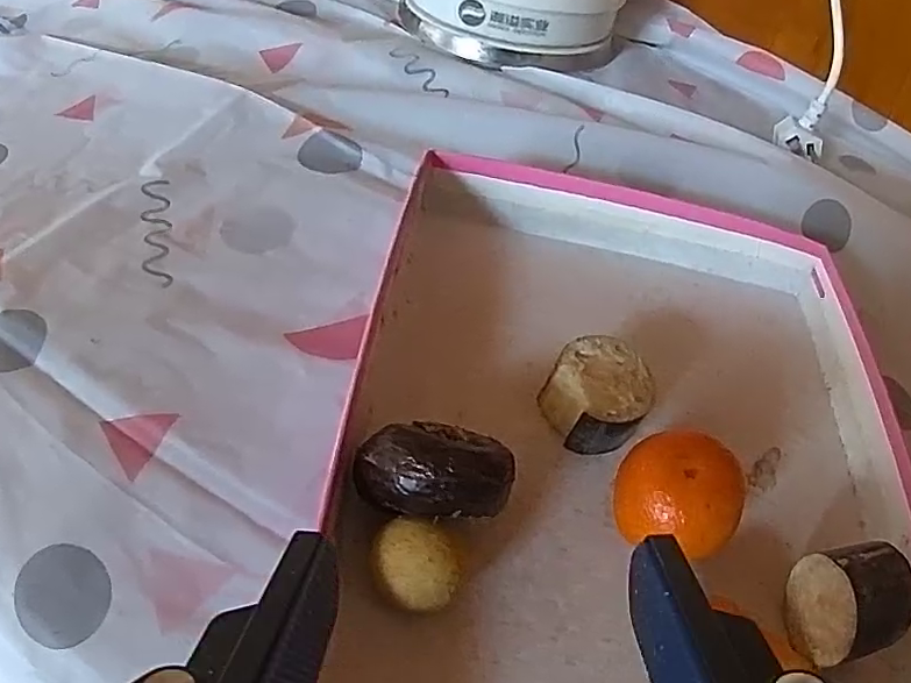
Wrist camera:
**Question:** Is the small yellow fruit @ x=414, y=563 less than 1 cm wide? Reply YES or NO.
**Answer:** NO

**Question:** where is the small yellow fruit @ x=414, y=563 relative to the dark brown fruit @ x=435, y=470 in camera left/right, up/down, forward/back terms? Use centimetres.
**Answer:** 0.5 to the left, 2.3 down and 0.5 back

